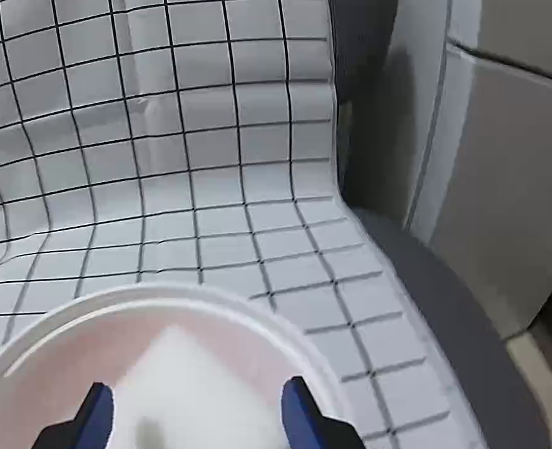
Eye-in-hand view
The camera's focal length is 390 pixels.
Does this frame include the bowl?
yep
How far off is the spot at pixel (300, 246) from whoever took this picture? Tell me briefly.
It's about 309 millimeters away.
